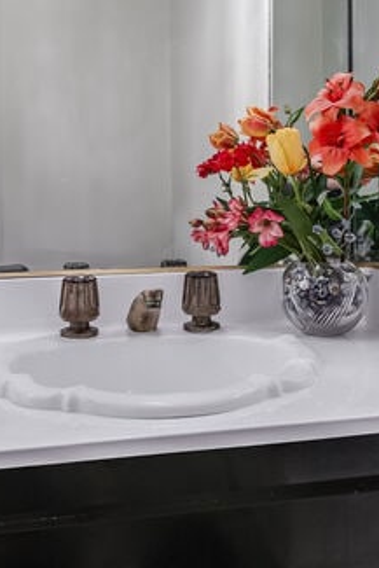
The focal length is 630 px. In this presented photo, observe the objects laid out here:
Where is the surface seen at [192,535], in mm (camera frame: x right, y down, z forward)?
(2, 244, 679)

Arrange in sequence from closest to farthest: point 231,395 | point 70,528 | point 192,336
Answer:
point 70,528 < point 231,395 < point 192,336

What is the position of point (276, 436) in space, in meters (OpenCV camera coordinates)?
(0.09, 0.15, 0.69)

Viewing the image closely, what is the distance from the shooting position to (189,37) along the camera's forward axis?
1211 mm

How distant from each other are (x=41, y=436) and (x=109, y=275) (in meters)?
0.58

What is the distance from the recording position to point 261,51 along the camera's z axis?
1.28 m

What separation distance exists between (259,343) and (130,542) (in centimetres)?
47

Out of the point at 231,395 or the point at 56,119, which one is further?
the point at 56,119

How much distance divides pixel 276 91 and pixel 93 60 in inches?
15.4

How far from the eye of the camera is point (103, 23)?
1173 millimetres

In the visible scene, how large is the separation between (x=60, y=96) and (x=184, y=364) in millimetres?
552

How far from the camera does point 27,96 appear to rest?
1.16 metres

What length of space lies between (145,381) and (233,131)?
513 mm

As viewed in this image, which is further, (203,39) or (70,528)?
(203,39)

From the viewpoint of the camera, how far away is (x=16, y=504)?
25.7 inches

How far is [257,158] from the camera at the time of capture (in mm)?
1168

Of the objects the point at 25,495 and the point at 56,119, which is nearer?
the point at 25,495

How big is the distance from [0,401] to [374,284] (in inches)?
29.7

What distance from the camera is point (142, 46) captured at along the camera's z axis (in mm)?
1192

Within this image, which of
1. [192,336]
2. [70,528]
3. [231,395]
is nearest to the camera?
[70,528]

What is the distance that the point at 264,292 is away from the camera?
1.29 metres

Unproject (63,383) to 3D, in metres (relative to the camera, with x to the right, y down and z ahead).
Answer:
(-0.19, 0.15, 1.01)

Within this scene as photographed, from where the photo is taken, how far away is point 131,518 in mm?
666
